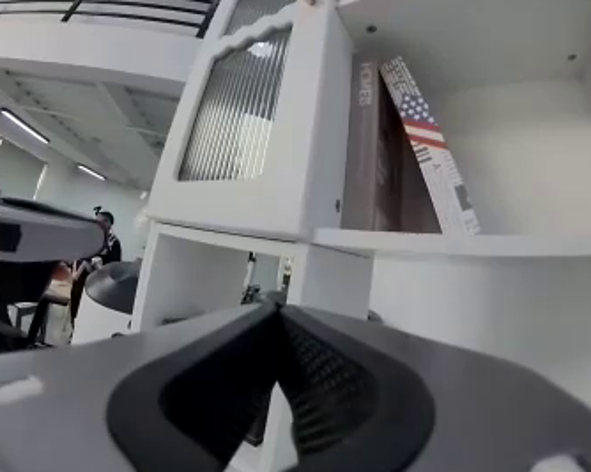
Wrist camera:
Q1. What's the 3D distance the point at (199, 161) to the point at (243, 11)? Tell me briefly.
A1. About 327 millimetres.

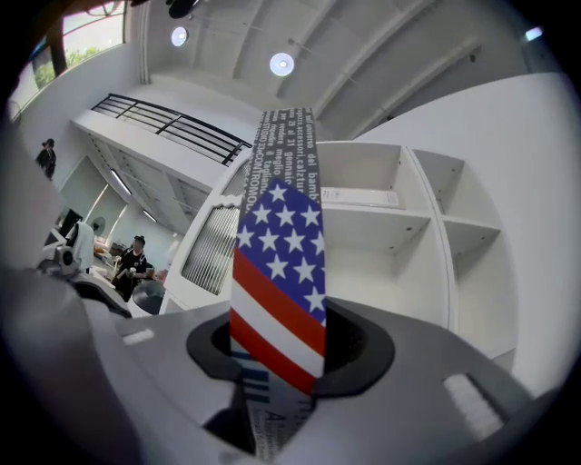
Q2. What's the 3D distance the point at (369, 173) to the point at (192, 144)? Tell me briefly.
A2. About 2968 millimetres.

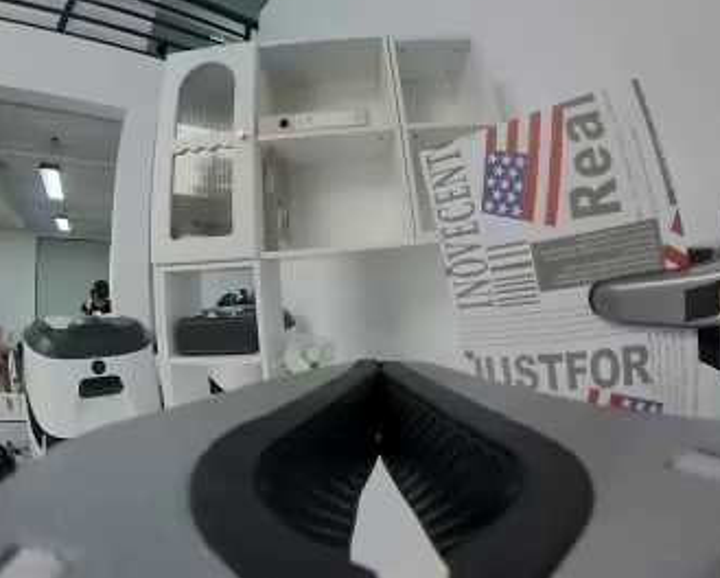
Q3. What's the 3D distance the point at (136, 322) to the point at (276, 371)? Tell me briefly.
A3. About 842 millimetres.

